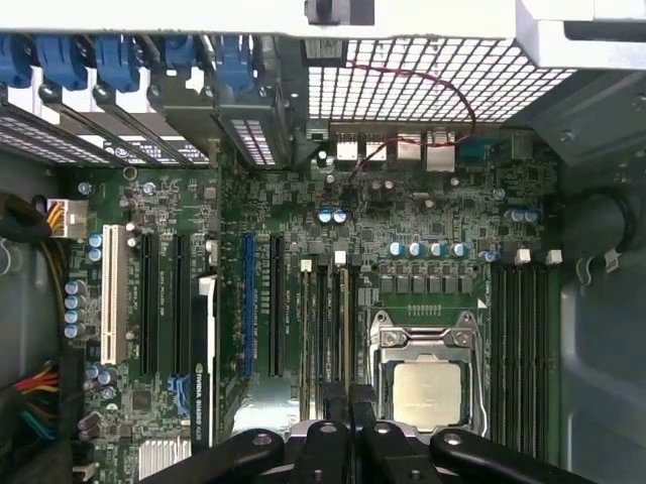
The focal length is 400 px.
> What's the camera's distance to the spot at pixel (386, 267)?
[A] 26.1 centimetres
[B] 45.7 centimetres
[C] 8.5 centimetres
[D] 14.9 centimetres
A
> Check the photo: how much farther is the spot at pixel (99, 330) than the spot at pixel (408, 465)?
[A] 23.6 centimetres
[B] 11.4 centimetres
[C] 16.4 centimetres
C
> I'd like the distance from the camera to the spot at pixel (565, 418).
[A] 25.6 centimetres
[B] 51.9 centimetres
A
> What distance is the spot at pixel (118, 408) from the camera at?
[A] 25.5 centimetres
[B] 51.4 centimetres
A
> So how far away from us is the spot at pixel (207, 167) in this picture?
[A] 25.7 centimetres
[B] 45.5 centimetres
A
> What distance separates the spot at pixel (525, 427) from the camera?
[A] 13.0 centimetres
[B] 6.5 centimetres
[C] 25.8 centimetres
C
